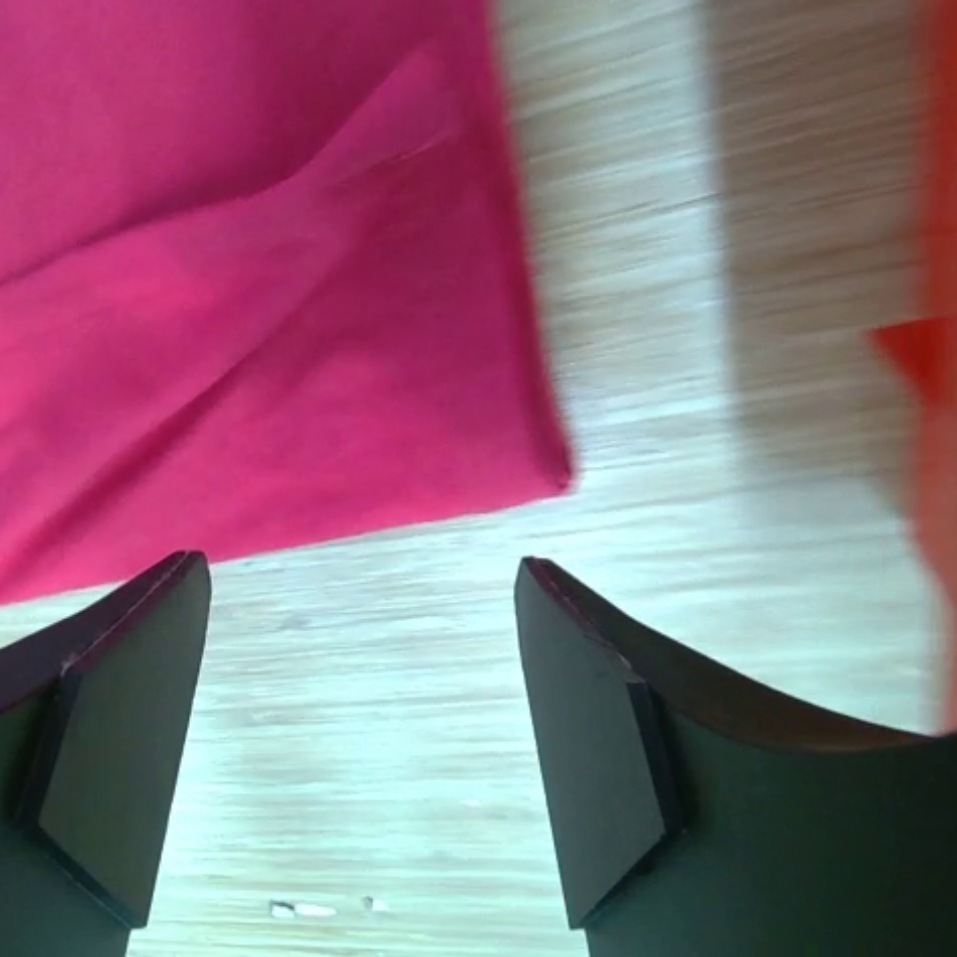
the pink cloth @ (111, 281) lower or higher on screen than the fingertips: higher
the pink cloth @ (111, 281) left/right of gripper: left
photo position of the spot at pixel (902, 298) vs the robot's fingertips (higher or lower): higher
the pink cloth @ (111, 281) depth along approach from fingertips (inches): 2.9
